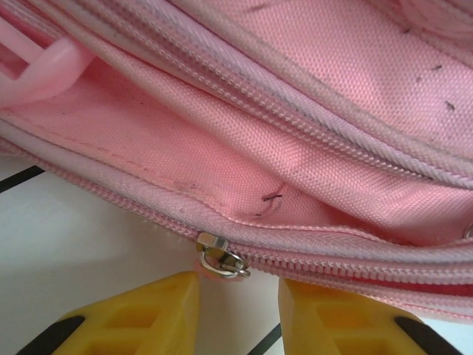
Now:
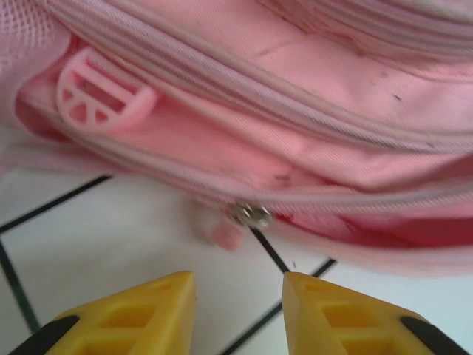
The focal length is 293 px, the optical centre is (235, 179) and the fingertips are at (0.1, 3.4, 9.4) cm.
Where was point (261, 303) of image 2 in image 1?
[260, 331]
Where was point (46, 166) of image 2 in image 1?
out of view
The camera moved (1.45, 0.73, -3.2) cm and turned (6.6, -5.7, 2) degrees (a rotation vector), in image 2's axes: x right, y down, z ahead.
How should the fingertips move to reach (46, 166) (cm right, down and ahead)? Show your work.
In image 1: out of view, so can't triangulate
Depth ≈ 14.0 cm
Right of the camera = (x − centre x) × depth / focal length = (46 − 235) × 14.0 / 293 = -9.0 cm
Down from the camera = (y − centre y) × depth / focal length = (166 − 179) × 14.0 / 293 = -0.6 cm
From the fingertips = (right, down, depth) − fingertips = (-9.0, -0.6, 14.0) − (0.1, 3.4, 9.4) = (-9.1, -4.0, 4.6) cm
If I closed now, would that point be between the fingertips? no
